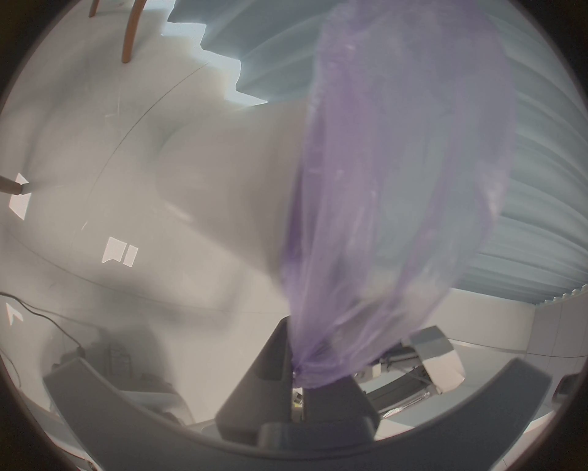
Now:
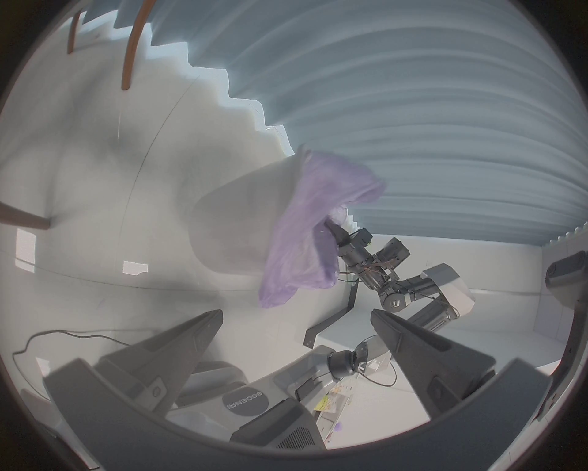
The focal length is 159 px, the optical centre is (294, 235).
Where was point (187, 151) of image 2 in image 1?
[170, 140]
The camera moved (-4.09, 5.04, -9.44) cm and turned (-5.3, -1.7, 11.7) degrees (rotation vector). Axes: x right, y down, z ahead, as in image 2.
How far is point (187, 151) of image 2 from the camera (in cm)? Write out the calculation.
In image 1: (170, 140)
Lens distortion: too large to triangulate
Estimated depth ~ 41.2 cm
